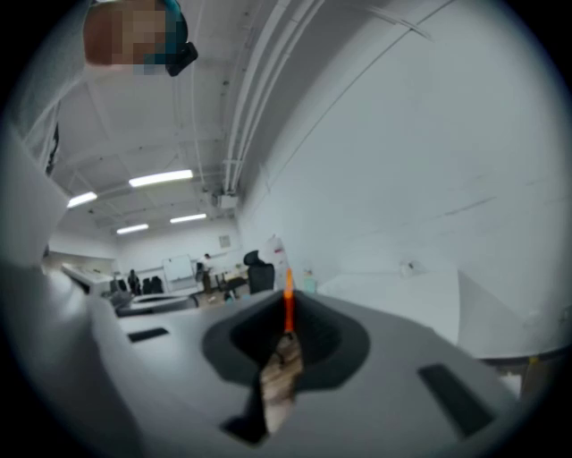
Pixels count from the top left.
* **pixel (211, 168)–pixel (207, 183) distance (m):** 0.54
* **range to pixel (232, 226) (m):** 6.00
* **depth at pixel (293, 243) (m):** 1.86
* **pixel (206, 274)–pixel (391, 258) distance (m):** 5.80
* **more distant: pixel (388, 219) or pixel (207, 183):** pixel (207, 183)
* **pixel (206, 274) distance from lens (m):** 4.66
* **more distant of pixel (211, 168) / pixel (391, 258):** pixel (211, 168)
